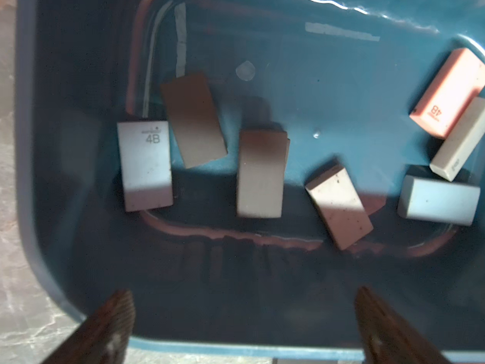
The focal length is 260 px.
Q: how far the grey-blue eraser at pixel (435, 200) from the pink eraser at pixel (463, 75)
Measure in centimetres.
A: roughly 7.1 cm
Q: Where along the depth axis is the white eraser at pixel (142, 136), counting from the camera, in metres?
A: roughly 0.133 m
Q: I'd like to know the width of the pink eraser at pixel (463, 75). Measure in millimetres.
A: roughly 24 mm
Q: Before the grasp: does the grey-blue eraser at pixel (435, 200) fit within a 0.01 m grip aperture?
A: no
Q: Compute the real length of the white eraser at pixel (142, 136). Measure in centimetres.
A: roughly 4.4 cm
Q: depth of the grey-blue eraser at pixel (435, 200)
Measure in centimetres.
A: roughly 16.2 cm
